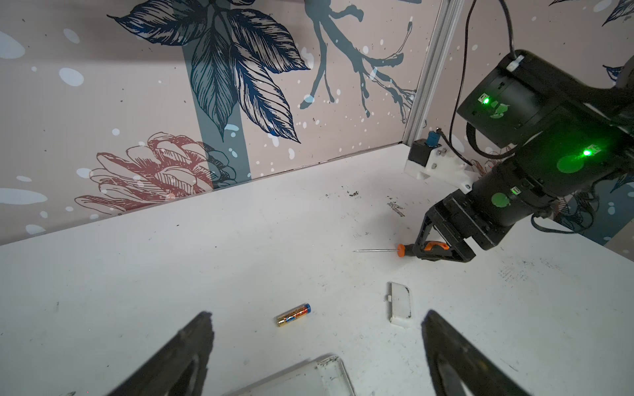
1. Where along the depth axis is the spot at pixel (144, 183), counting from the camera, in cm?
43.2 cm
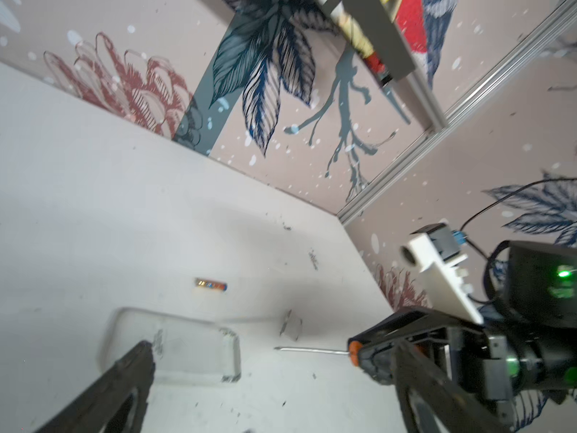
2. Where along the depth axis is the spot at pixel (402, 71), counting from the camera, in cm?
42.5 cm
